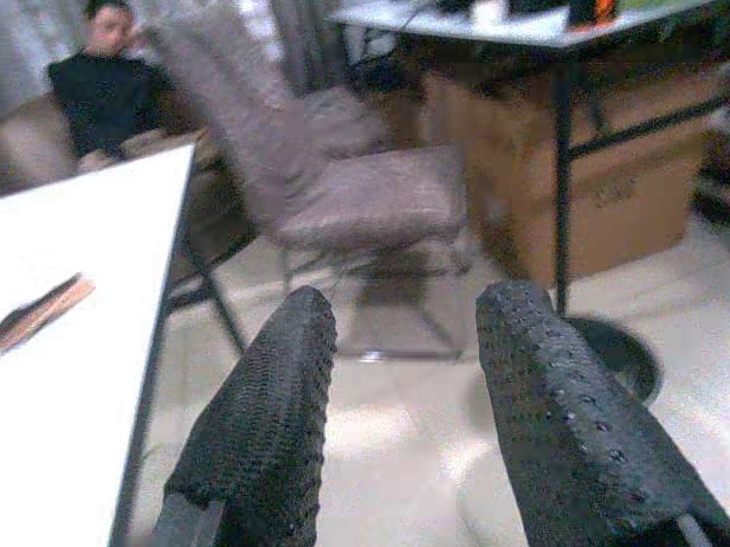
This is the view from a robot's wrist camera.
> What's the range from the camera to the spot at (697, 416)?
953 mm
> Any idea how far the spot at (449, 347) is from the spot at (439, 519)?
435 mm
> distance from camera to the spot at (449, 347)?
1232 mm
